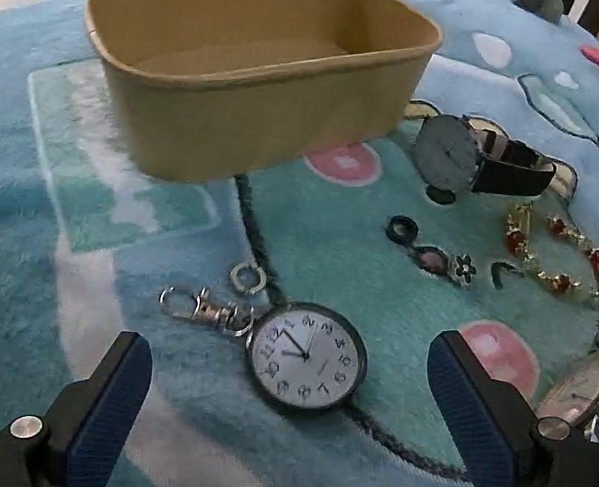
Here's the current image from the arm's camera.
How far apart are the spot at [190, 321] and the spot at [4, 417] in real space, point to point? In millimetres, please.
68 millimetres
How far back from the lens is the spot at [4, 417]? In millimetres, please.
106 millimetres
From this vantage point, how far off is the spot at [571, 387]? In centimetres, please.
13.0 centimetres
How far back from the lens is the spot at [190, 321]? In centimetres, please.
14.1 centimetres
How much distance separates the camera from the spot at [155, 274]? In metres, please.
0.149 metres
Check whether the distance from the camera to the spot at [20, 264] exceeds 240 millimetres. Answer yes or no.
no
